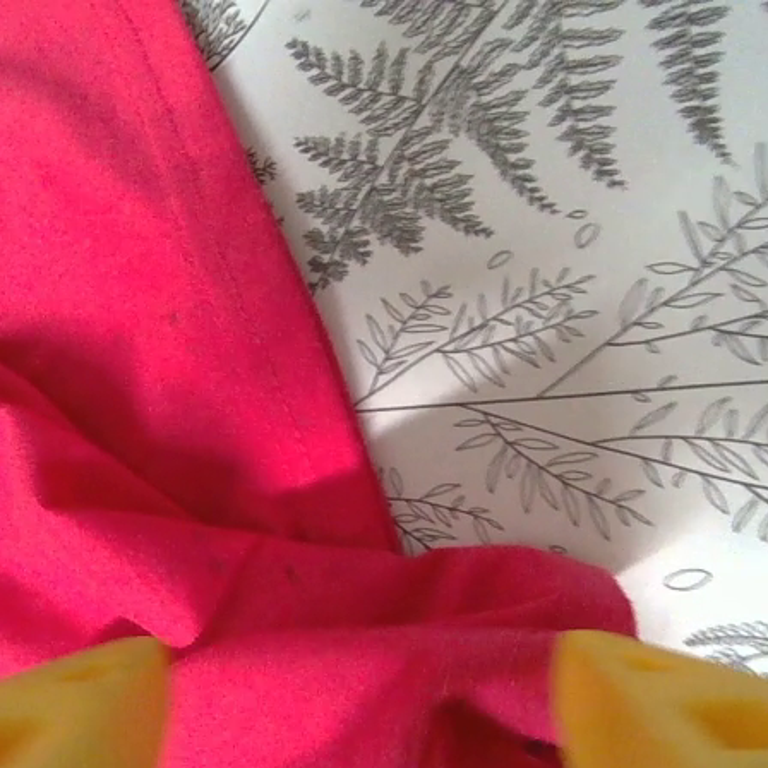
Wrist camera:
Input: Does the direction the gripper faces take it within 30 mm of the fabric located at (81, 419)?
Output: No
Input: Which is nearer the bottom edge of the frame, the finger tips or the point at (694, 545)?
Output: The finger tips
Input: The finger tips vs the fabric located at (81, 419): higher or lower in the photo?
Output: Lower
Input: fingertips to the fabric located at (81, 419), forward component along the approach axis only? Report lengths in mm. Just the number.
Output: 81
